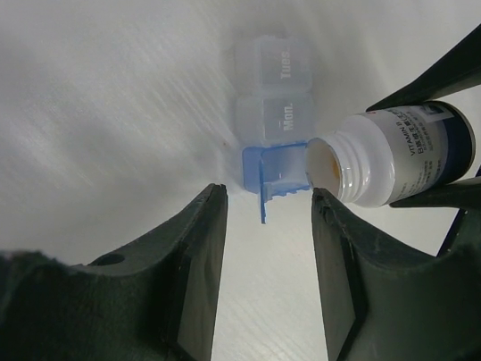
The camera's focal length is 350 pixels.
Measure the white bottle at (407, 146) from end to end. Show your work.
True size ~ 9.0 cm
Endpoints: (310, 179), (470, 126)
Size in the image = sqrt((470 - 310)**2 + (179 - 126)**2) = 169 px
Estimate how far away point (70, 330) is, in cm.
3.9
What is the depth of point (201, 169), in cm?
18.6
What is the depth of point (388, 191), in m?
0.169
